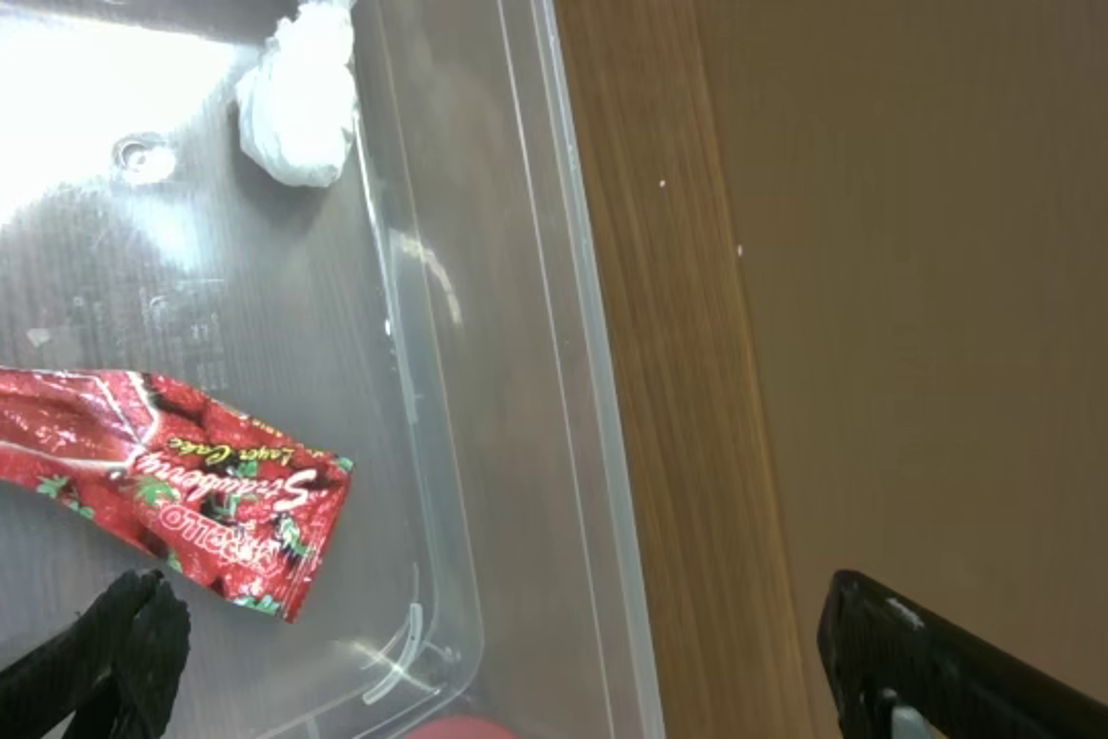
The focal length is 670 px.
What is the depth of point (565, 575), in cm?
21.3
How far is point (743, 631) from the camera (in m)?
0.398
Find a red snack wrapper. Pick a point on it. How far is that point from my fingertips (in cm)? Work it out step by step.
Where the fingertips would meet: pixel (497, 607), depth ~ 9.5 cm
Red snack wrapper: pixel (113, 440), depth ~ 19.3 cm
Forward = object depth - fingertip depth = 19.3 - 9.5 = 9.8 cm
Right of the fingertips ~ -11.3 cm
Down from the fingertips ~ -1.4 cm
Straight-line distance = sqrt(forward**2 + right**2 + down**2) = sqrt(9.8**2 + (-11.3)**2 + (-1.4)**2) = 15.0 cm
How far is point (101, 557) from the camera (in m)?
0.201
